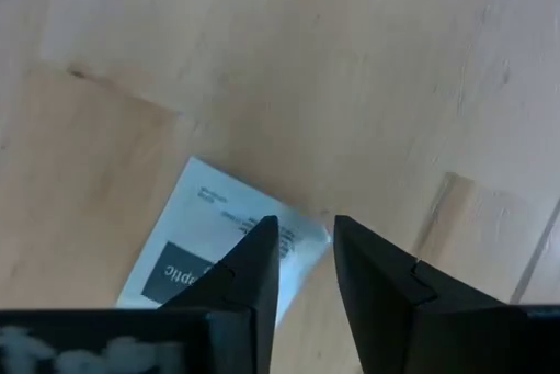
what is distance of the white packet at column 205, row 242 to the camera
(Unit: inches)
=> approx. 4.5 in
which direction should the robot hand go, and how much, to face the white packet at column 205, row 242 straight on
(Unit: inches)
=> left by 1.4 in, then down by 0.2 in
